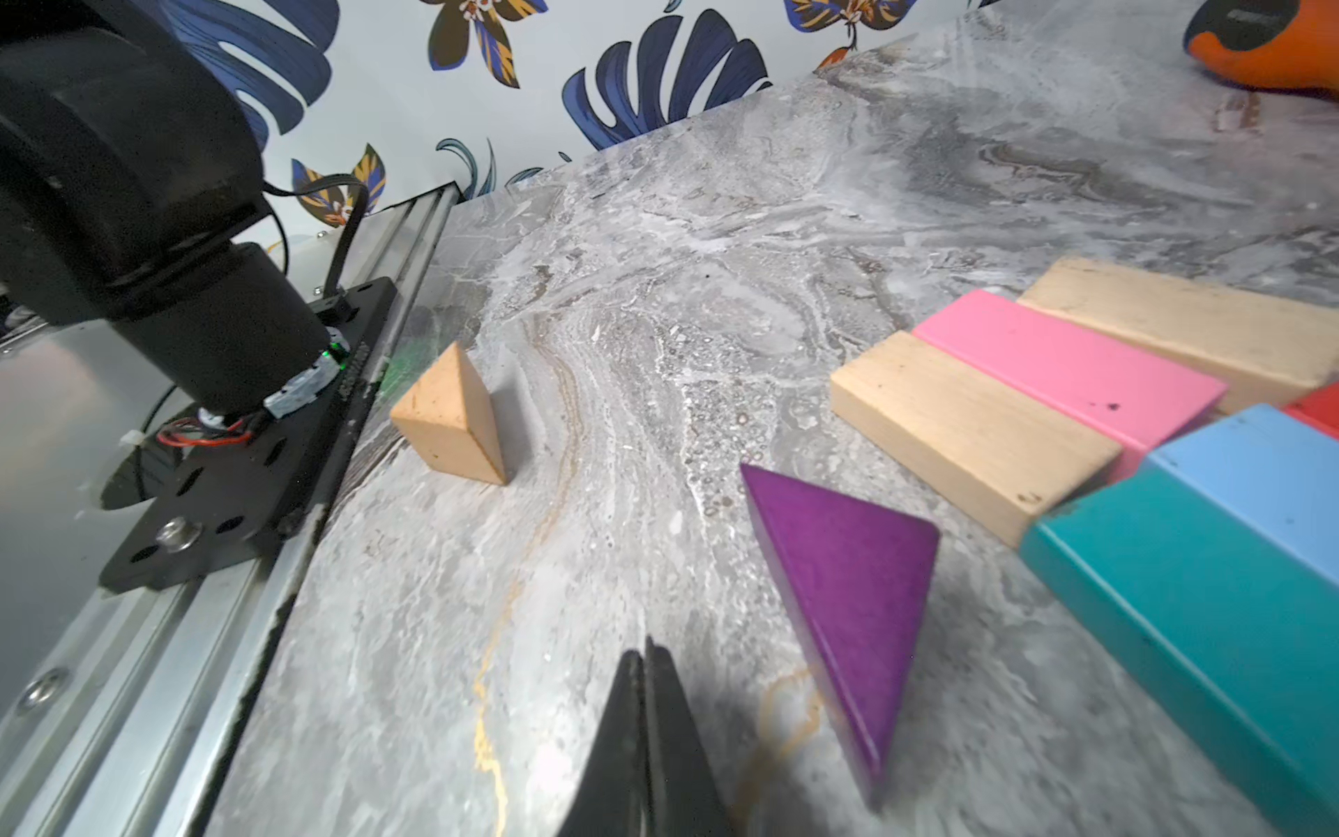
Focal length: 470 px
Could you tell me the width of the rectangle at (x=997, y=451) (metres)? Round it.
0.03 metres
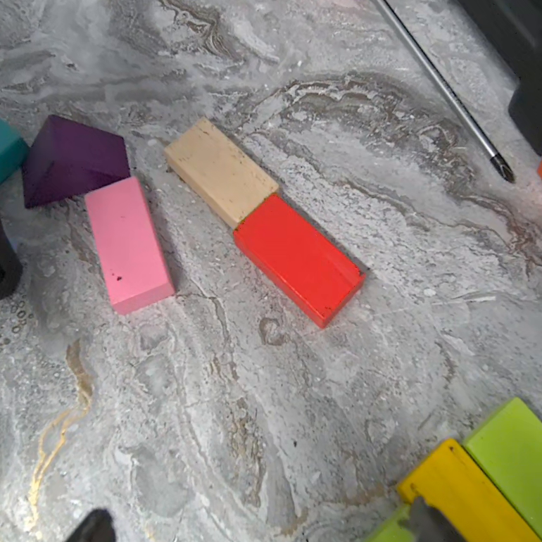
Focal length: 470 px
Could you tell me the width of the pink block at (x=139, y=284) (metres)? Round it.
0.03 metres
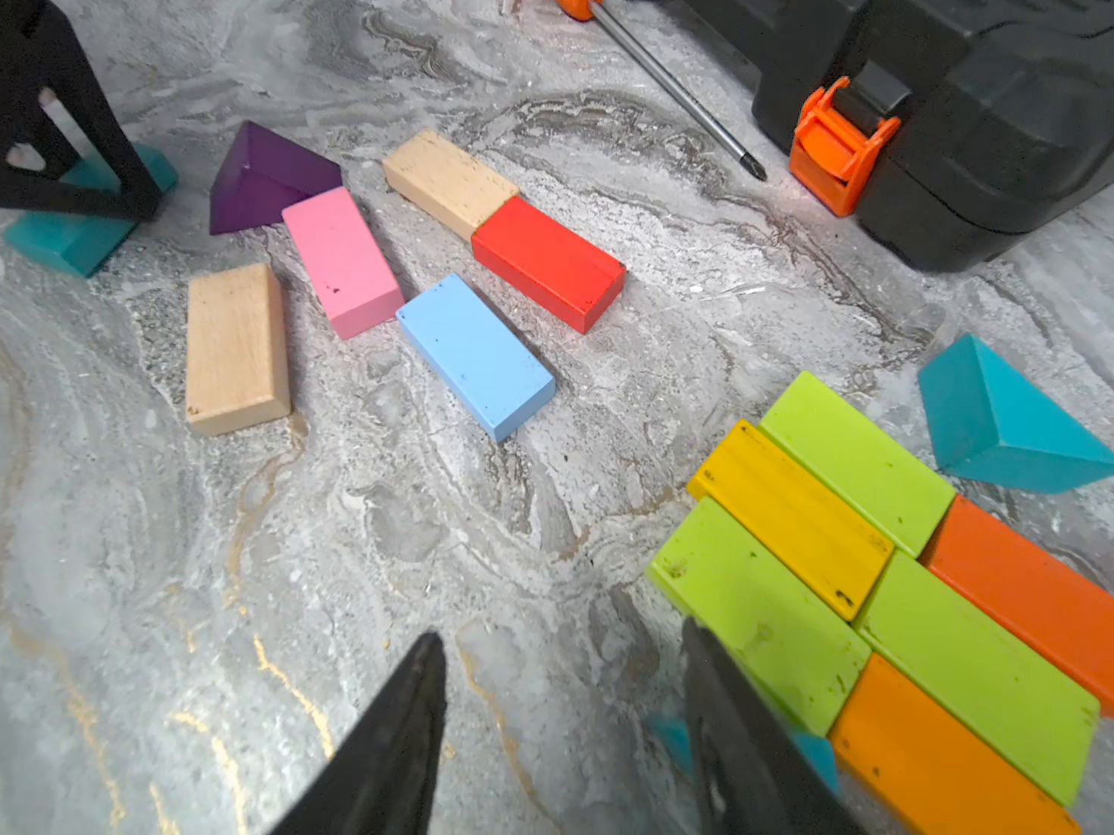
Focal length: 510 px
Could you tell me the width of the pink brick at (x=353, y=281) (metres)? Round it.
0.03 metres
